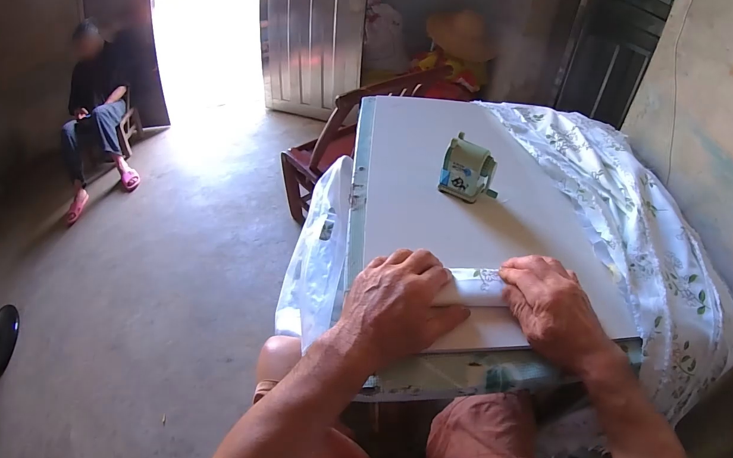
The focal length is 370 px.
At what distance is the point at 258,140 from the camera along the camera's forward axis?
5.972ft

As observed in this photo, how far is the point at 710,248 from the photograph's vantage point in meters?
0.50

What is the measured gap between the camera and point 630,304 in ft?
1.20

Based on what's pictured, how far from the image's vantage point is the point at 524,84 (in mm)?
1642

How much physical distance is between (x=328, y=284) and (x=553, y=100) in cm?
163.0

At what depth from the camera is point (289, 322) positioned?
2.179 ft

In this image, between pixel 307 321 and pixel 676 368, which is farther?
pixel 307 321

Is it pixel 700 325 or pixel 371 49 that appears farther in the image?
pixel 371 49

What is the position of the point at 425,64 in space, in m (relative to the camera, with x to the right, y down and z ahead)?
(0.260, -0.852, 1.730)

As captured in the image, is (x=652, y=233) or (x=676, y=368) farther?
(x=652, y=233)

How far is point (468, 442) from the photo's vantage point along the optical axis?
18.81 inches

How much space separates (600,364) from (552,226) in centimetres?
30.4

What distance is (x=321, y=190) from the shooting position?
0.68 metres

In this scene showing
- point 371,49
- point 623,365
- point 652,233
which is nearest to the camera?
point 623,365

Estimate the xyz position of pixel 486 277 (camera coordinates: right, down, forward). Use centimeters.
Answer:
(13.6, 5.4, 39.8)

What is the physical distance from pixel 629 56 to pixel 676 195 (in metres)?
1.22

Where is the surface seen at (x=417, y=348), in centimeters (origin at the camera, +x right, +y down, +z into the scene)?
(4.7, 11.3, 33.4)

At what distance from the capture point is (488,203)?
1.655 feet

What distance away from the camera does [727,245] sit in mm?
452

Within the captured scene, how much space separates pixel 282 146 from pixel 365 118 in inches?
45.68

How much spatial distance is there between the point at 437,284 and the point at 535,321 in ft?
0.35

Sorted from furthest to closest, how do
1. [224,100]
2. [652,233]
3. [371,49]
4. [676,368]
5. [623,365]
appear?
[224,100]
[371,49]
[652,233]
[676,368]
[623,365]

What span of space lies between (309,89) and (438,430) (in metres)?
1.70
